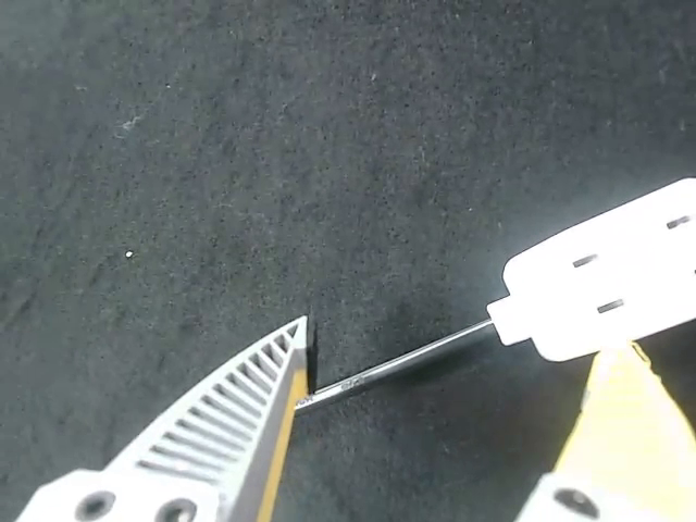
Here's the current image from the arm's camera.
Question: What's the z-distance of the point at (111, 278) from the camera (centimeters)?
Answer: It's about 17.5 cm away.

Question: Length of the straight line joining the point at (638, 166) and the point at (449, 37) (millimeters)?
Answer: Roughly 69 mm.

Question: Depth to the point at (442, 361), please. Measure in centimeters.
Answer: That's 14.1 cm.

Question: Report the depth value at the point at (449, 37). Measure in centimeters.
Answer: Around 15.9 cm.

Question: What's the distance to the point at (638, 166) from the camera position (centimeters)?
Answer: The depth is 13.7 cm.

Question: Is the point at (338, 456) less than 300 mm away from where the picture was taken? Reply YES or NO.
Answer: YES

